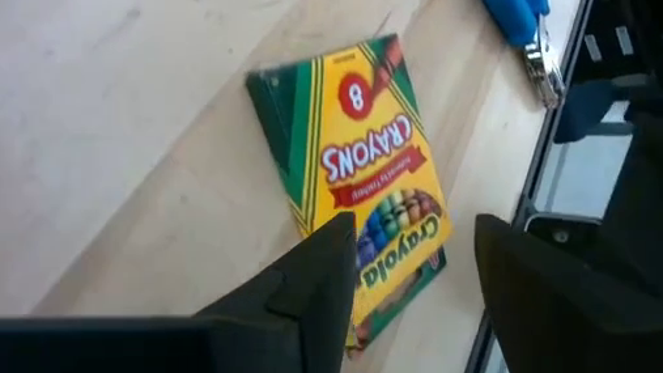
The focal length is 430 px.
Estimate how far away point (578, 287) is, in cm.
6.7
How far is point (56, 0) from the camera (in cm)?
10.2
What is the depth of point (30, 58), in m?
0.098
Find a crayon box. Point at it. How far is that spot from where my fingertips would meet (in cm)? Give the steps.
Where the fingertips would meet: at (416, 230), depth: about 11.0 cm
Crayon box: at (335, 101), depth: about 15.6 cm
Ahead = object depth - fingertip depth = 15.6 - 11.0 = 4.6 cm
Right of the fingertips: about -2.6 cm
Down from the fingertips: about -3.9 cm
Distance = sqrt(ahead^2 + right^2 + down^2) = sqrt(4.6^2 + (-2.6)^2 + (-3.9)^2) = 6.6 cm
